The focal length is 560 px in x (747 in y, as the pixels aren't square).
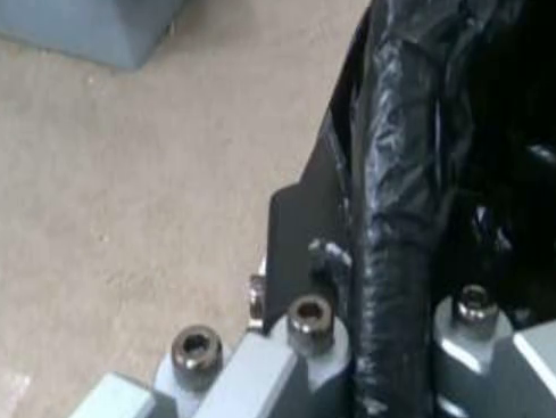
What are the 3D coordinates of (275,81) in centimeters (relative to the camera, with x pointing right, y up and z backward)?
(-0.1, 12.4, -72.1)

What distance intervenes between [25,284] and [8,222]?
0.080m

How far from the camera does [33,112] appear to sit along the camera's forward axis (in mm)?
744

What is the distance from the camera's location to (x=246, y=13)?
0.801 metres

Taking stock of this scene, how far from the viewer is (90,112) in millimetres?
732

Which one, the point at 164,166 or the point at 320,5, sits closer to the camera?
the point at 164,166

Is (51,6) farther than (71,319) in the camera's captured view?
Yes

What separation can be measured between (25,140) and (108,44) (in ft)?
0.467

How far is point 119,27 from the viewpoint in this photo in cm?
71.7

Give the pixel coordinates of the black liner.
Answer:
(400, 145)

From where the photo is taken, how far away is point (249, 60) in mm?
748

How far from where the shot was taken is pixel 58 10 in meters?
0.742

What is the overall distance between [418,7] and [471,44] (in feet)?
0.041

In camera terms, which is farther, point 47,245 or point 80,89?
point 80,89

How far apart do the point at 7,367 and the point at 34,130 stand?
0.867 feet

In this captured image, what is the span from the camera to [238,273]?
1.903ft

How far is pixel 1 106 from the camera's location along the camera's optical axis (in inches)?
29.80

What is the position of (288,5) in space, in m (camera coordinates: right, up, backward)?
(0.017, 0.221, -0.800)
